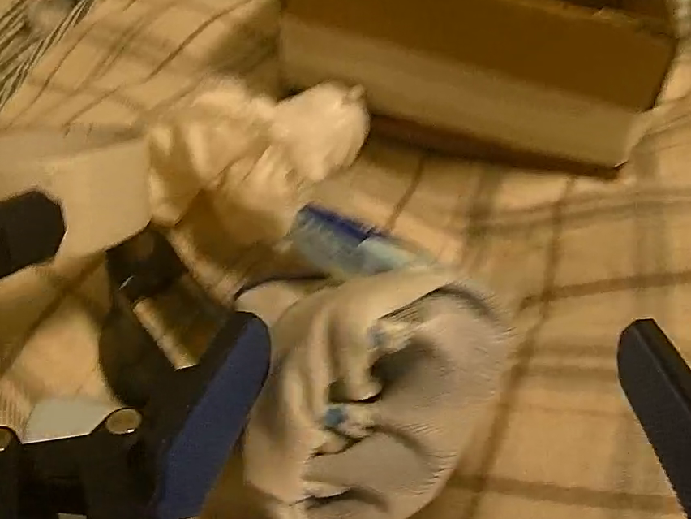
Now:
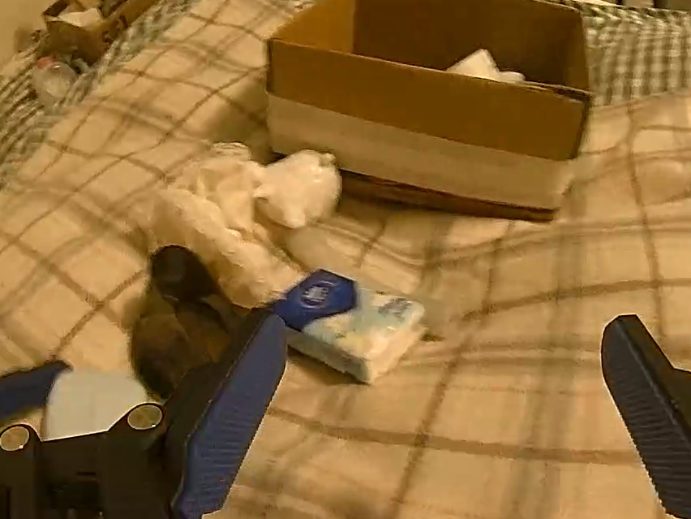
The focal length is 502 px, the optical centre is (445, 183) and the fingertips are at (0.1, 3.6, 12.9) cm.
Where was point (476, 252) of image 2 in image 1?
[532, 217]
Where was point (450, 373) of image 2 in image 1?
[509, 384]
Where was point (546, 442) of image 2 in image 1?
[642, 486]
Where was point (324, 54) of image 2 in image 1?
out of view
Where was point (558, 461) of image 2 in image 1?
[655, 513]
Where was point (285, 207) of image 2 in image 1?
[300, 155]
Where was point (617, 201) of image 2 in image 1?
out of view
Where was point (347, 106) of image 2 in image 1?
[377, 32]
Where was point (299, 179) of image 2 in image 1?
[319, 121]
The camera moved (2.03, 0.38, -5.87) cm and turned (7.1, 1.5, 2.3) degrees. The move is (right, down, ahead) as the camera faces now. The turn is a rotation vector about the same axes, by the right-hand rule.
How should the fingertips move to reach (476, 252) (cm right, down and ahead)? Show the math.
In image 1: (532, 217)
Lens distortion: small
Without the rotation = (532, 217) rotated by (-7.1, -1.5, -2.3) degrees = (522, 277)
Disparity in x = 522 - 476 = 46 px
Pixels from centre = 522 - 445 = 77 px
Depth = (focal length * move right - pixels from centre * move ahead) / disparity = (502 * 2.03 - 77 * (-5.87)) / 46 = (1019.06 - (-451.99)) / 46 = 1471.05 / 46 = 32.0 cm
Right of the camera = (x - centre x) * depth / focal length = (476 - 445) * 32.0 / 502 = 2.0 cm
Down from the camera = (y - centre y) * depth / focal length = (252 - 183) * 32.0 / 502 = 4.4 cm
Offset = (right, down, depth) - fingertips = (2.0, 4.4, 32.0) - (0.1, 3.6, 12.9) = (1.9, 0.8, 19.1) cm
Is that point where the fingertips would close? no
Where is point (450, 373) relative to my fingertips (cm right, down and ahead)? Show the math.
In image 1: (509, 384)
Lens distortion: small
Without the rotation = (509, 384) rotated by (-7.1, -1.5, -2.3) degrees = (509, 457)
Disparity in y = 457 - 373 = 84 px
Pixels from centre = 457 - 183 = 274 px
Depth = (focal length * move down - pixels from centre * move ahead) / disparity = (502 * 0.38 - 274 * (-5.87)) / 84 = (190.76 - (-1608.38)) / 84 = 1799.14 / 84 = 21.4 cm
Right of the camera ≈ 0.2 cm
Down from the camera ≈ 8.5 cm
Offset = (right, down, depth) - fingertips = (0.2, 8.5, 21.4) - (0.1, 3.6, 12.9) = (0.1, 4.9, 8.5) cm
Is that point where the fingertips would close? no
